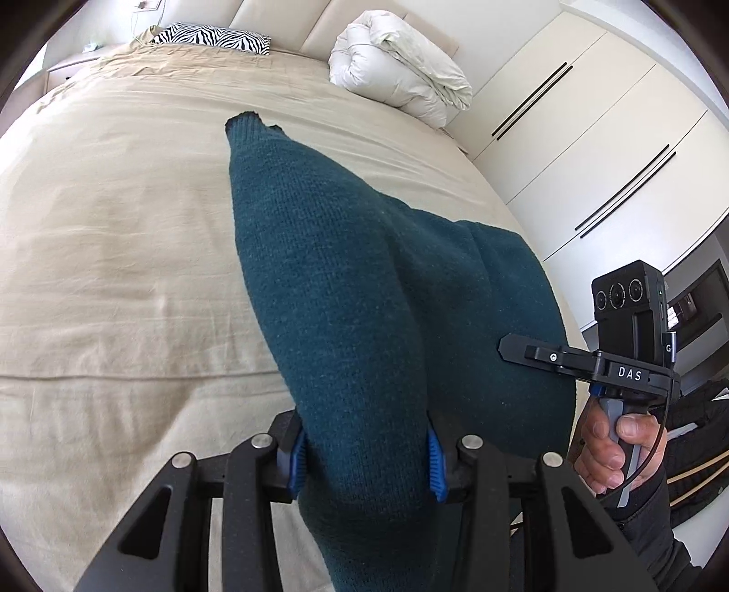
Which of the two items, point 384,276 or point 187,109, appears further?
point 187,109

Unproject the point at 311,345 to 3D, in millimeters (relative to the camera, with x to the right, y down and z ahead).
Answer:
(-17, 10, 90)

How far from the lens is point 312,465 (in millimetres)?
84

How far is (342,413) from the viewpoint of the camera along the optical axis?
84mm

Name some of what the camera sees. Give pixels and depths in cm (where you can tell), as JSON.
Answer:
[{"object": "zebra pillow", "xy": [213, 38]}, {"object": "rolled white duvet", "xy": [401, 68]}, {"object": "beige bed", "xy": [114, 254]}, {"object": "dark teal knitted sweater", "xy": [364, 291], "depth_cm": 9.6}]

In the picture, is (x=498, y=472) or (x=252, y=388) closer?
(x=498, y=472)

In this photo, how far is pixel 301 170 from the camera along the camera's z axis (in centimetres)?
10.6

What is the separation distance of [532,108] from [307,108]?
1.856m

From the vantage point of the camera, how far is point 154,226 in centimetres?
20.3

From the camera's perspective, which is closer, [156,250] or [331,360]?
[331,360]

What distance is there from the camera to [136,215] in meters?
0.194

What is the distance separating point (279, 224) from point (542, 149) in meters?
2.062

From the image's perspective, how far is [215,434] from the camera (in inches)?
6.37

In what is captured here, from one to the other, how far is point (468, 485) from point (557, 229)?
6.121ft

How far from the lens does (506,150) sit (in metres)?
1.562

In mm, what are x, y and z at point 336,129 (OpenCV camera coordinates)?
(-60, -408, 515)

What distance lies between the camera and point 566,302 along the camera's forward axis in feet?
2.819

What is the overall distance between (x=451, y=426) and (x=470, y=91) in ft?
4.787
